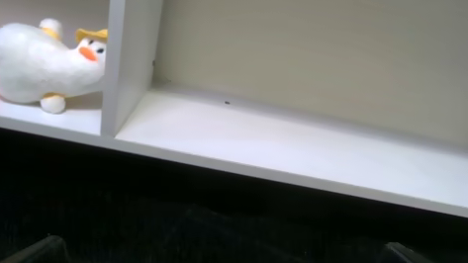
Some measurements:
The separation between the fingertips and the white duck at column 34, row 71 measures 269 mm.
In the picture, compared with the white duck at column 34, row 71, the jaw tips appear lower.
